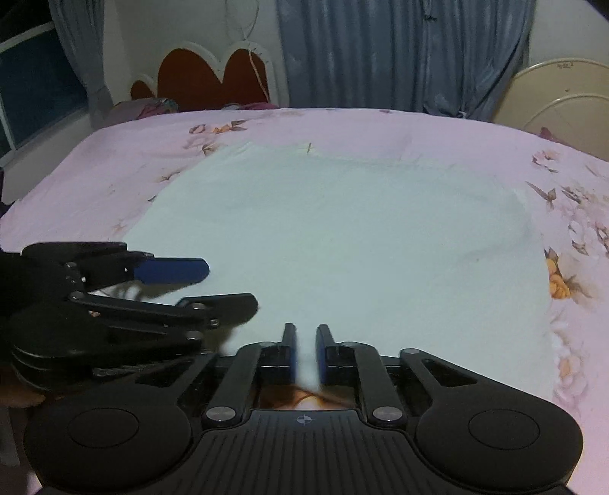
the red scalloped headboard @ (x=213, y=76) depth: 155.7cm
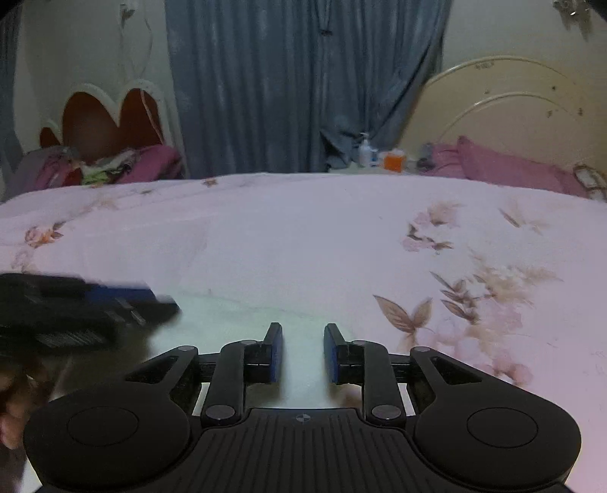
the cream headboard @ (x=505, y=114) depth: 105.6cm
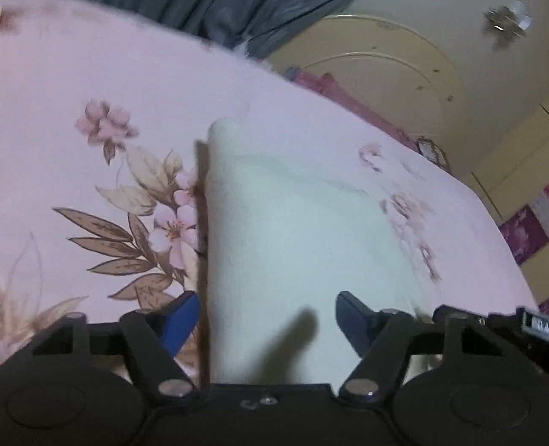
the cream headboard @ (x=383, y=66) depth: 158.6cm
